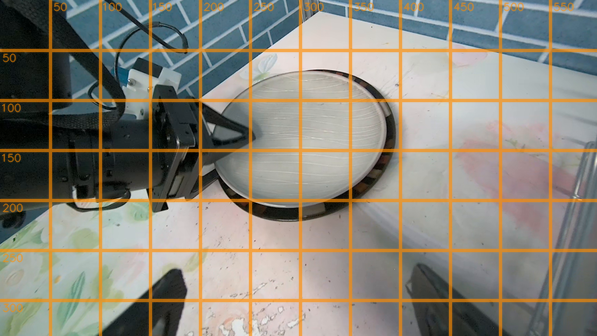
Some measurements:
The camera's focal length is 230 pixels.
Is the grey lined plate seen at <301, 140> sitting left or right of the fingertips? right
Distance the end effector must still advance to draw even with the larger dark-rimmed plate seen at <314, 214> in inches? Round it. ~4 inches
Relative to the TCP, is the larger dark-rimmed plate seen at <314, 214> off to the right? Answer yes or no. yes
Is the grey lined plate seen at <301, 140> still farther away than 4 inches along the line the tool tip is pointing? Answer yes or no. yes
